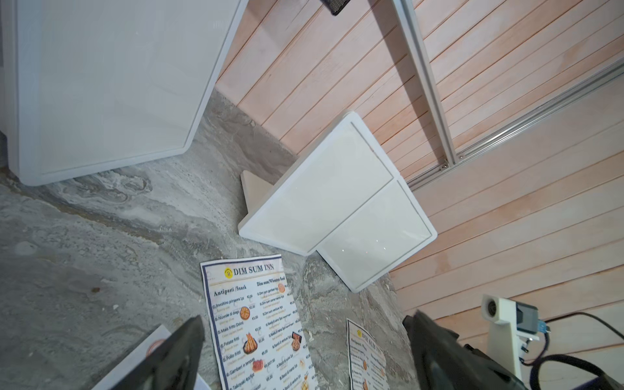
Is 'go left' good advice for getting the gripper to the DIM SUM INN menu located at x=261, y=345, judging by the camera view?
yes

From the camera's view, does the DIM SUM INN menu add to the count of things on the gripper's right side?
no

